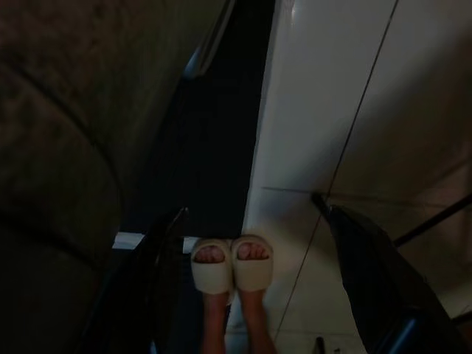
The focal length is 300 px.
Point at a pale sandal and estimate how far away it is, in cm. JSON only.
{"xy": [253, 273], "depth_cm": 69.6}
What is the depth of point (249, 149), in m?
0.586
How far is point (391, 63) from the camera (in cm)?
51.6
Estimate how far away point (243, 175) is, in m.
0.619
